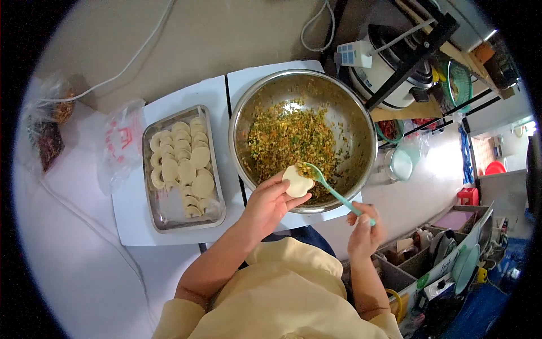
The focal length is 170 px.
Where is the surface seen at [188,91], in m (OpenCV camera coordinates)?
(-0.304, -0.288, 0.495)

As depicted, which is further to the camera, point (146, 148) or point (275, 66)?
point (275, 66)

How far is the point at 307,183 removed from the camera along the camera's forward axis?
323 mm

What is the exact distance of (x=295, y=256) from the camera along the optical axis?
0.359 meters

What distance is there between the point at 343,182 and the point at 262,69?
451 millimetres

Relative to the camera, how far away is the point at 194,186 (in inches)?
17.82

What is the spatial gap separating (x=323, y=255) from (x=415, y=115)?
0.579m

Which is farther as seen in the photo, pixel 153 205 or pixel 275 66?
pixel 275 66

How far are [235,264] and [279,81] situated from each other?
1.410 ft

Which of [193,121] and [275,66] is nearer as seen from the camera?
[193,121]

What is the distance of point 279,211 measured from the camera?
1.006 feet

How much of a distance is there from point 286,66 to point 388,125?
0.705 m

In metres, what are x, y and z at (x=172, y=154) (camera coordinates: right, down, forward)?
(-0.316, -0.062, 0.460)

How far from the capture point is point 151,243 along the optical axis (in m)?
0.460

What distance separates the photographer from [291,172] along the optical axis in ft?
1.050

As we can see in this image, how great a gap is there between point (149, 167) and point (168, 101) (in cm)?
24.3

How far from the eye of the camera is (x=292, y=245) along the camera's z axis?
381 mm

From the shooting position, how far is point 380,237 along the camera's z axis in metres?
1.156

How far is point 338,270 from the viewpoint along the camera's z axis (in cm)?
37.6

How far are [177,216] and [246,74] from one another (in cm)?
51.7

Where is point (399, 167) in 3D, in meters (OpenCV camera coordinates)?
(1.021, -0.063, 1.166)
